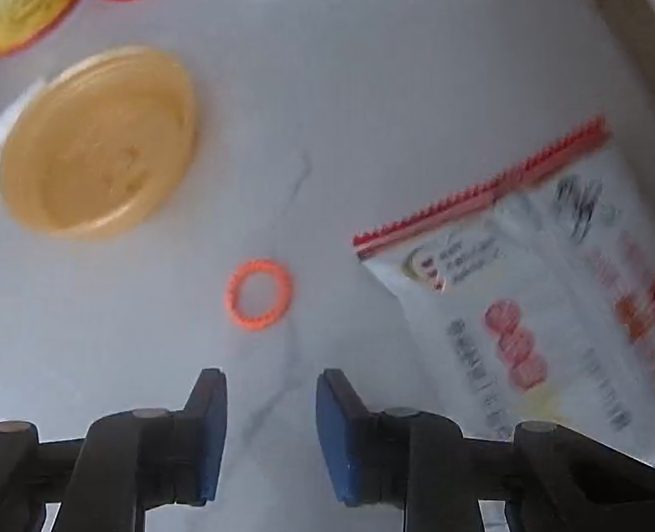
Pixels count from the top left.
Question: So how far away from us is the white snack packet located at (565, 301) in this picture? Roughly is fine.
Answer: Around 7 inches

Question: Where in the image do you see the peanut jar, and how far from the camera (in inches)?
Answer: No peanut jar in view, so I can't say.

